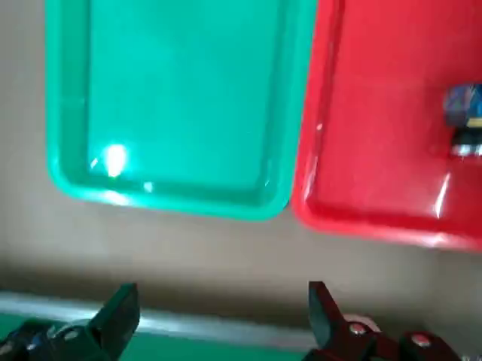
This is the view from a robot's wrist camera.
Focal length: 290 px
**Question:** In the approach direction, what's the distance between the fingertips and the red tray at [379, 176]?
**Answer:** 17 cm

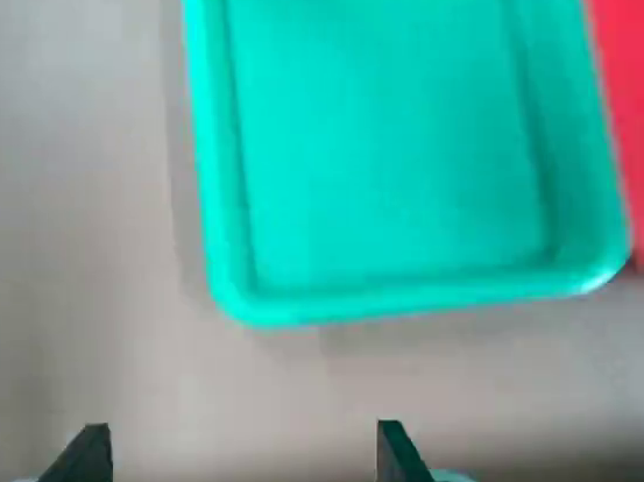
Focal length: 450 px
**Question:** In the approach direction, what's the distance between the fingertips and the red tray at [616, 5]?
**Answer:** 20 cm

